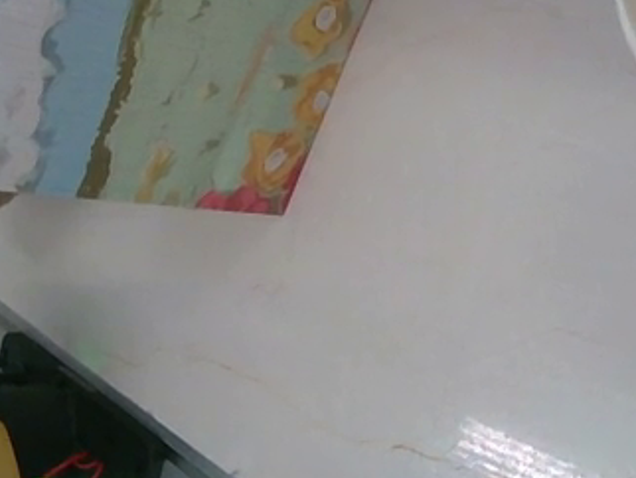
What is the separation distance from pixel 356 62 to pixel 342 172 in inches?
2.26

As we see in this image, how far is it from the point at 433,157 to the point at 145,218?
0.741 ft

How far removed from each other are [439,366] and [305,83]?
0.152 meters

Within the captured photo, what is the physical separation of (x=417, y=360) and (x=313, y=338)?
0.067m

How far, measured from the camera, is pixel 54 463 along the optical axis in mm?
511

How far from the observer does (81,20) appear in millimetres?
289

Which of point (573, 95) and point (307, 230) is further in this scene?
point (307, 230)

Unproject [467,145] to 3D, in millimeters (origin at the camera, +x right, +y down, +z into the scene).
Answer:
(68, -43, 347)

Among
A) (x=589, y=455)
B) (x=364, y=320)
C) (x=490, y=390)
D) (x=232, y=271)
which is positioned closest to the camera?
(x=589, y=455)

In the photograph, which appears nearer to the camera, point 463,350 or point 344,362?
point 463,350

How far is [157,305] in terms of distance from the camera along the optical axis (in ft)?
1.634

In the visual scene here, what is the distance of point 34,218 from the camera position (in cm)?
61.0

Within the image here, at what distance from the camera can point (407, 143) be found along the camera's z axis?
0.369m

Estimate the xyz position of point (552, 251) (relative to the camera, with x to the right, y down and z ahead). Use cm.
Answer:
(9.7, 0.5, 31.6)

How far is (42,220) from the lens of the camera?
60.1cm

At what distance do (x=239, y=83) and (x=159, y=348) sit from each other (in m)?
0.205

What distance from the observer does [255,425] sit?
43.2 centimetres

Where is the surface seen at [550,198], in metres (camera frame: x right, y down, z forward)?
(0.097, -0.017, 0.317)

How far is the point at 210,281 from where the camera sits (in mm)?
465

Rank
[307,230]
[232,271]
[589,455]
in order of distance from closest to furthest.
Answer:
[589,455] → [307,230] → [232,271]

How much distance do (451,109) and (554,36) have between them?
0.058 m

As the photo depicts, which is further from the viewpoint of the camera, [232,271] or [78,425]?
[78,425]

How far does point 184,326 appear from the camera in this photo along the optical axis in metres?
0.478
